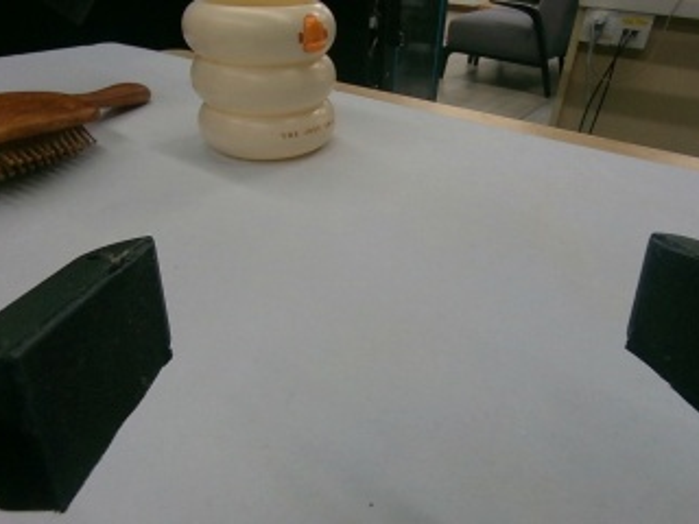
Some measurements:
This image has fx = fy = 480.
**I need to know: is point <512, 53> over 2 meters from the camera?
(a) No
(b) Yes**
b

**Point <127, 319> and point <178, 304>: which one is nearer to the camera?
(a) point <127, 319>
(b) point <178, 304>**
a

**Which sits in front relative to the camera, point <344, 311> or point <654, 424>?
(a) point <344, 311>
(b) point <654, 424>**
b

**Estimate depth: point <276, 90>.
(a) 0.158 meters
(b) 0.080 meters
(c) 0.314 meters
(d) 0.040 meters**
c

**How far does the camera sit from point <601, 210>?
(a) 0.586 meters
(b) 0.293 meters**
b

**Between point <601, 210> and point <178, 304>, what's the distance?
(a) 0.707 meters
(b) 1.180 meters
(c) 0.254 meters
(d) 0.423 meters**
c

